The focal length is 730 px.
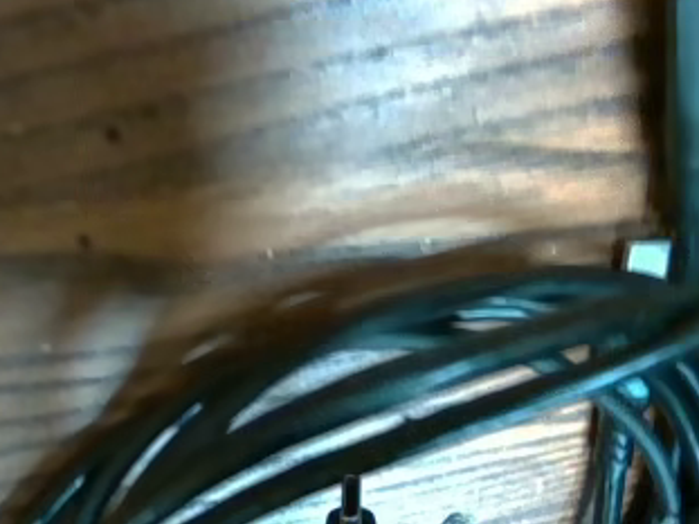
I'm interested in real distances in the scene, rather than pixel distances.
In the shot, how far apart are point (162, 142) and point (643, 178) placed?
0.244 ft

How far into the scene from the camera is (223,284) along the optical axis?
0.354 feet

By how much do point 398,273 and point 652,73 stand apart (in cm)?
4.9

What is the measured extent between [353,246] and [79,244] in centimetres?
3.9

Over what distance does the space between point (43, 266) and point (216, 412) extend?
0.032 m

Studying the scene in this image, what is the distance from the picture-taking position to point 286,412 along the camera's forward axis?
108 mm

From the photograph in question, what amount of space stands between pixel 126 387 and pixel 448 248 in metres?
0.054

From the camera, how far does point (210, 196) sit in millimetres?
103

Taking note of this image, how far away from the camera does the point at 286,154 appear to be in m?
0.104

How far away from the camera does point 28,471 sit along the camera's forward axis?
111 millimetres

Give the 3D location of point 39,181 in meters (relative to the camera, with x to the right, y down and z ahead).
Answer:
(-0.041, -0.010, 0.098)

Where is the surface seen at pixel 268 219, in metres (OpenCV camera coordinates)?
(-0.012, -0.006, 0.106)

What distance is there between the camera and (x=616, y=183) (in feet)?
0.382

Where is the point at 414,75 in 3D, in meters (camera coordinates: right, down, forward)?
(0.009, -0.026, 0.104)

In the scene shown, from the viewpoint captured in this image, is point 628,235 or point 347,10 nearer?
point 347,10

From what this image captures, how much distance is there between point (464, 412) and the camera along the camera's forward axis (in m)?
0.110

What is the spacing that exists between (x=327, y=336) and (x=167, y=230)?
1.09 inches

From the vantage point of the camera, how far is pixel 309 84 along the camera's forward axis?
0.332 ft

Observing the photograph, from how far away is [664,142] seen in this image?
11.6cm
